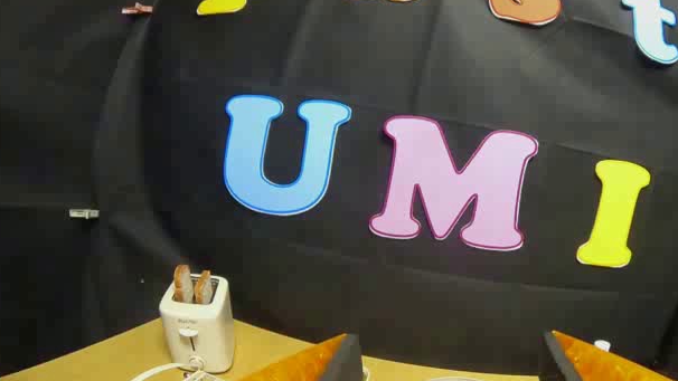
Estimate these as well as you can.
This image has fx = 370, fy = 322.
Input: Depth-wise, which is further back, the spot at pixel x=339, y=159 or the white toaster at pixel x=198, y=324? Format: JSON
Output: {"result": "spot at pixel x=339, y=159"}
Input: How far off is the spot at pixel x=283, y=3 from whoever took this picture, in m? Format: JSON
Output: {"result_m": 0.871}
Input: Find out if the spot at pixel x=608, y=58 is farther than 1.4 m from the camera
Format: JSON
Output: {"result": false}
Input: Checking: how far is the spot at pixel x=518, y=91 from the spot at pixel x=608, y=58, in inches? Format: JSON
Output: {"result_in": 10.7}
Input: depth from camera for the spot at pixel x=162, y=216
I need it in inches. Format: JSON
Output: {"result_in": 38.5}
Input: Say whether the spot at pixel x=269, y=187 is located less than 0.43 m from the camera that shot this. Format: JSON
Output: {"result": false}
